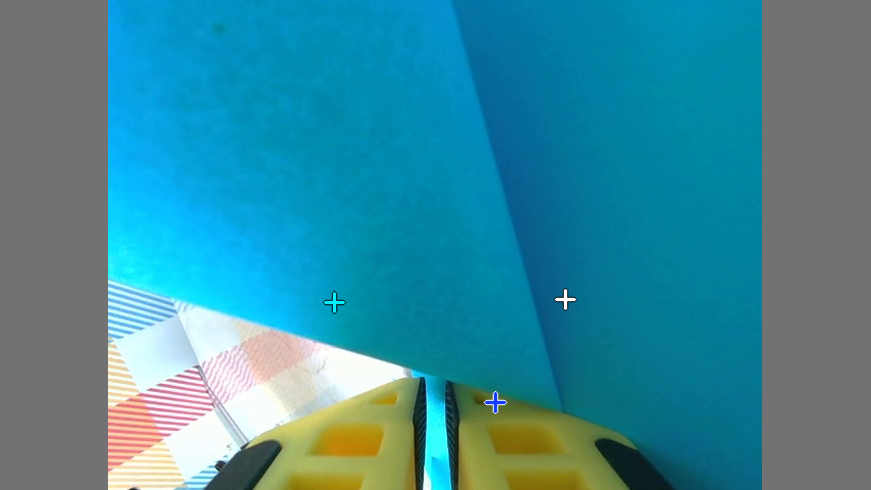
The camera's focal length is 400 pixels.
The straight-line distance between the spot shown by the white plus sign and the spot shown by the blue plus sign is 2.8 cm.
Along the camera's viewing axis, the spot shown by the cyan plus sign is 6.2 cm out.
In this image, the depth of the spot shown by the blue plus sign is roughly 7.6 cm.
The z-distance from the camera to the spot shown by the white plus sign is 6.1 cm.
